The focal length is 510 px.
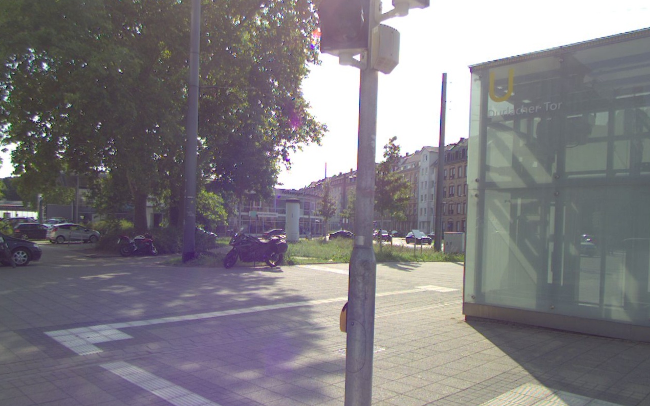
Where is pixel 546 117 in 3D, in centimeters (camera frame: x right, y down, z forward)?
(336, -125, 838)

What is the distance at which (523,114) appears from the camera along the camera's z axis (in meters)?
8.57

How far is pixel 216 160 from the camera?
18.0 metres

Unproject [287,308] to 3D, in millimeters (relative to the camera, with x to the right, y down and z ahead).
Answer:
(-669, 1808, 8944)

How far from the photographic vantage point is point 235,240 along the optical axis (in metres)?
15.4

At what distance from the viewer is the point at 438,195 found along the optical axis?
3004 cm

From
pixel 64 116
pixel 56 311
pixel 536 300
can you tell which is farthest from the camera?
pixel 64 116

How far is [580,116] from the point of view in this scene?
26.5ft

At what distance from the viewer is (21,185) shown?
29.4m

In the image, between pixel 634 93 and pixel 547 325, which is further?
pixel 547 325

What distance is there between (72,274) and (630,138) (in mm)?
11585

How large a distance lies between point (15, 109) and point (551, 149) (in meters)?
19.8

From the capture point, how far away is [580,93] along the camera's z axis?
26.6 feet

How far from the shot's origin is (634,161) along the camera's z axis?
7.61 m

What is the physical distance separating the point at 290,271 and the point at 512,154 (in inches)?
306

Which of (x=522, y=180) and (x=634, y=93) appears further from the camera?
(x=522, y=180)

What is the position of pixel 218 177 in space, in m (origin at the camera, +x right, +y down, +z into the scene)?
(-4.10, -0.96, 19.10)

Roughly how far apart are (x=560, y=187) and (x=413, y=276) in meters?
7.73

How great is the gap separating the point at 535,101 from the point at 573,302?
9.94 ft

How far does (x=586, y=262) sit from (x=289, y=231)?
41633 mm

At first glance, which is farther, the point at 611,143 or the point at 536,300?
the point at 536,300

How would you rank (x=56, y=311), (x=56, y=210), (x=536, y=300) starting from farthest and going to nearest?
1. (x=56, y=210)
2. (x=536, y=300)
3. (x=56, y=311)

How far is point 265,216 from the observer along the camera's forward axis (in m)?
78.2
